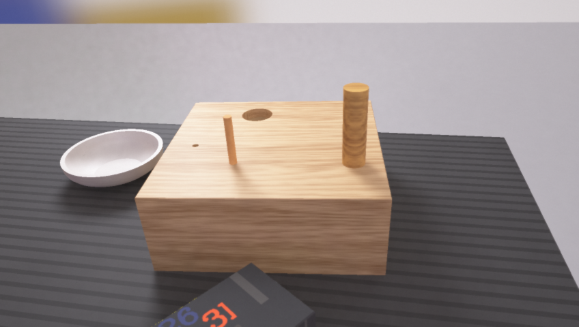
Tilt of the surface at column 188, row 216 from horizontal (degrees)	90
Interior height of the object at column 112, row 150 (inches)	0.9
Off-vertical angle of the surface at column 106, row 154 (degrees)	62
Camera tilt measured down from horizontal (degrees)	31
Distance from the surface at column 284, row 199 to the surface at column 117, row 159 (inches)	10.2
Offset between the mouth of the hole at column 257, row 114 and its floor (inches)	0.3
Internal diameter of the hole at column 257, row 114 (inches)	1.1
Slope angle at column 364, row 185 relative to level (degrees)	0
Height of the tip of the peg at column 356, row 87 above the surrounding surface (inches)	2.3
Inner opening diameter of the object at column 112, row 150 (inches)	3.5
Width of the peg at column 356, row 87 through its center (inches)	0.7
